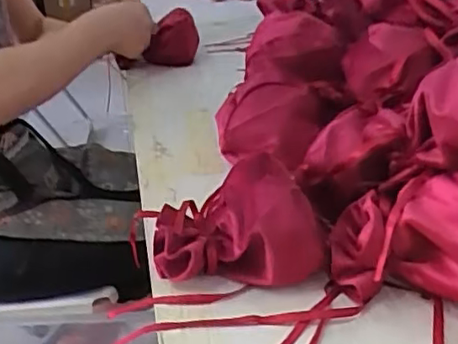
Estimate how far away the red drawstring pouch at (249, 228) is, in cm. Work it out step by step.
Edges: (152, 235), (325, 235)
Actual size ~ 13.0 cm
Apparent size = 325 - 152 = 173 px
Focal length ~ 620 px
Depth = focal length * actual size / apparent size = 620 * 13.0 / 173 = 46.6 cm
